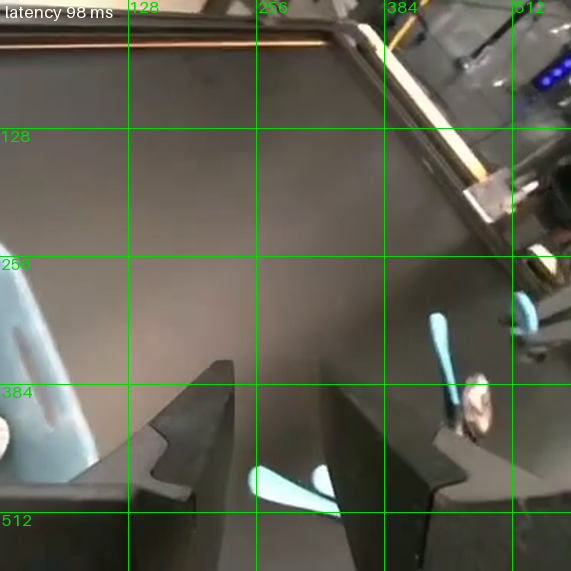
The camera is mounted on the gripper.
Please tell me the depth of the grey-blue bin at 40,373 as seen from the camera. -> The distance between the lens and the grey-blue bin at 40,373 is 205 mm.
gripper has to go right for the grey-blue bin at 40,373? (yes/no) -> no
